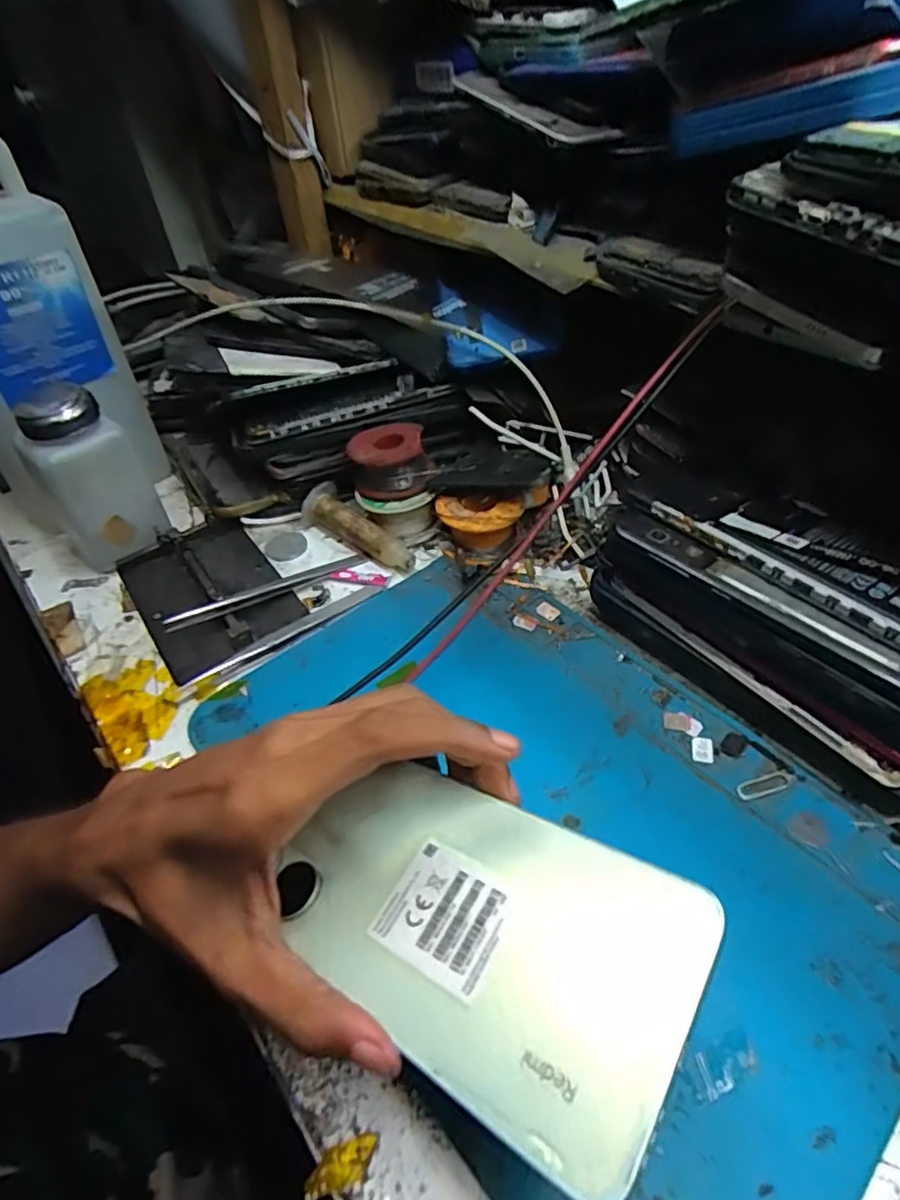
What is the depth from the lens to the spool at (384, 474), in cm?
38.8
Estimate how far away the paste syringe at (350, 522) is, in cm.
39.0
